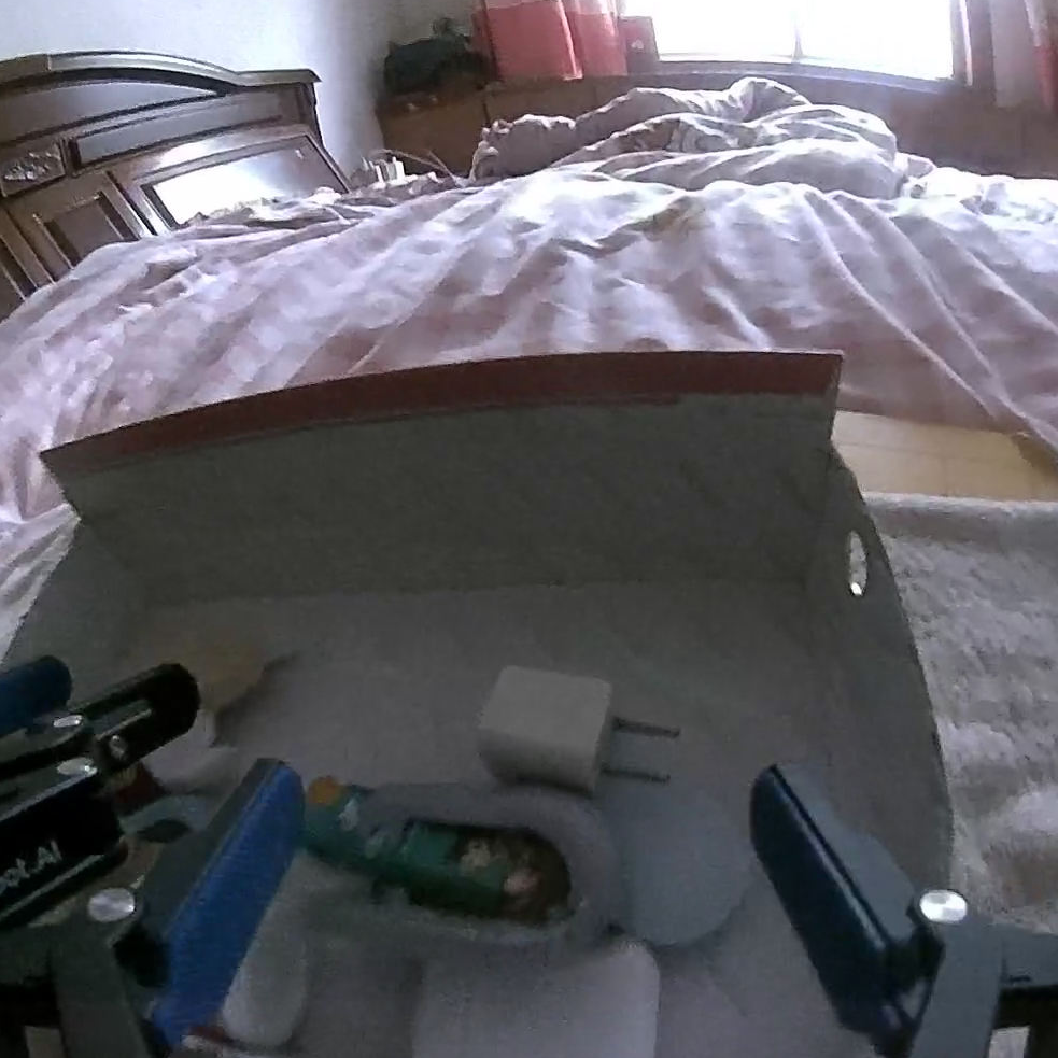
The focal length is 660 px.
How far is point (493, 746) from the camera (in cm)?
15.1
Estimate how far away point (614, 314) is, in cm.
35.2
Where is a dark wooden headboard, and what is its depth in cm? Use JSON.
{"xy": [26, 212], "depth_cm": 73.8}
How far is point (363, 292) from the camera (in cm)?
44.8
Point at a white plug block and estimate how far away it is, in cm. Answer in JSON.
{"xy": [547, 722], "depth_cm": 14.8}
